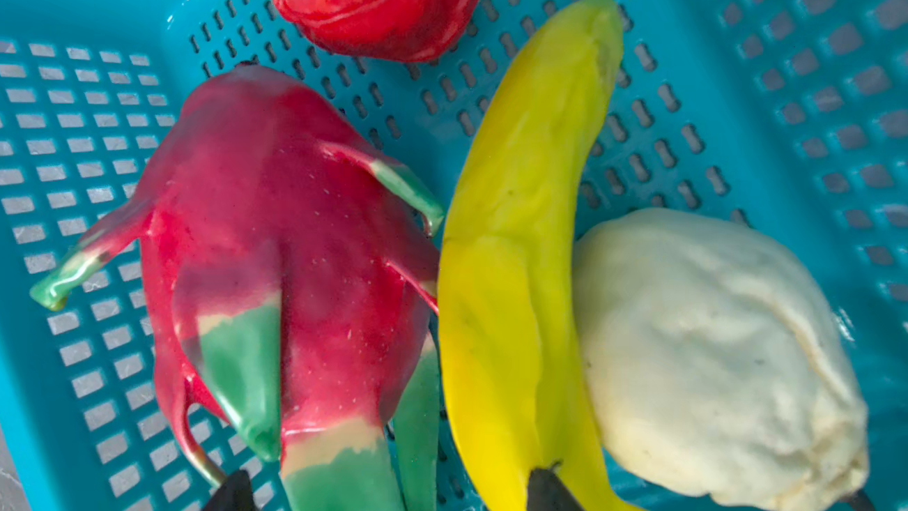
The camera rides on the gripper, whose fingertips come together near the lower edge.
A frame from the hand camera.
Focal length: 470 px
Compared with the fingertips, the dragon fruit @ (288, 255) sits off to the side by 2.5cm left.
The teal basket @ (27, 198) lies roughly 16.4cm from the fingertips.
To line the gripper up with the dragon fruit @ (288, 255) in its own frame, it must move 2.8cm up.
Measured along the approach axis, the fingertips are short of the dragon fruit @ (288, 255) by 4.2cm.
